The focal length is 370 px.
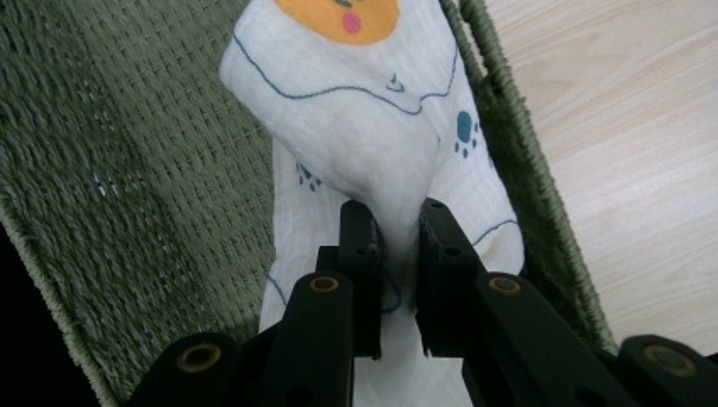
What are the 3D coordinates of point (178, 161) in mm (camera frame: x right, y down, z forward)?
(-148, -34, 300)

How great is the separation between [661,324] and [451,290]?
309mm

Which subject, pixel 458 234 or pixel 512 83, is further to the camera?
pixel 512 83

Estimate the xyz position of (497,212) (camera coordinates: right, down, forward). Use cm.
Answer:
(5.8, 0.4, 15.4)

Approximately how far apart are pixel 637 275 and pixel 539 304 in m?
0.283

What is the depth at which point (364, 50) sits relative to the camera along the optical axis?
0.372 ft

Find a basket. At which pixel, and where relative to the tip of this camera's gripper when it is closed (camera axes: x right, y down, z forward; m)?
[127, 170], offset (-0.190, -0.033, 0.171)

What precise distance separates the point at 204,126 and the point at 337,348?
279 millimetres

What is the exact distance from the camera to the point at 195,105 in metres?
0.291

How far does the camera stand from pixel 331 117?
0.330 ft

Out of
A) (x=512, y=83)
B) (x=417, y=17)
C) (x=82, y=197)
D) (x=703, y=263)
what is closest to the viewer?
(x=417, y=17)

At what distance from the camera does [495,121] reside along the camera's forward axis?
0.625 ft

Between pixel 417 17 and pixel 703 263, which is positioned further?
pixel 703 263

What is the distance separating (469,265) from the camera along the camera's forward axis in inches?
3.01

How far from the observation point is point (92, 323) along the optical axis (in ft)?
0.704

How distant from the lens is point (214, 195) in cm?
30.1

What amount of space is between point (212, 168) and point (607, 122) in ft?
0.992

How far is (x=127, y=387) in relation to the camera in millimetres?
220
